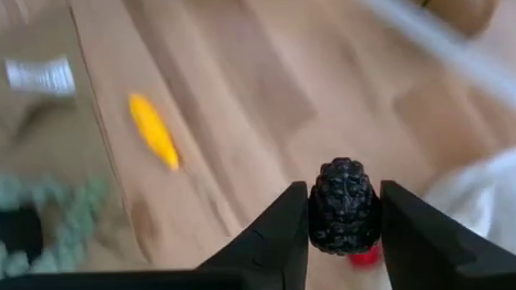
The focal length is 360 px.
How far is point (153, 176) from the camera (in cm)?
26.9
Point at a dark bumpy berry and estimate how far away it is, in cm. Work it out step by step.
Pixel: (344, 203)
Opposite edges: (345, 158), (345, 254)
Apparent span = 254 - 158 = 96 px
Physical span ~ 2.8 cm
Distance from the camera = focal length * physical span / apparent span = 360 * 2.8 / 96 = 10.5 cm
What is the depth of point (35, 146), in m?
0.289
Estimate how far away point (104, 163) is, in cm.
27.7
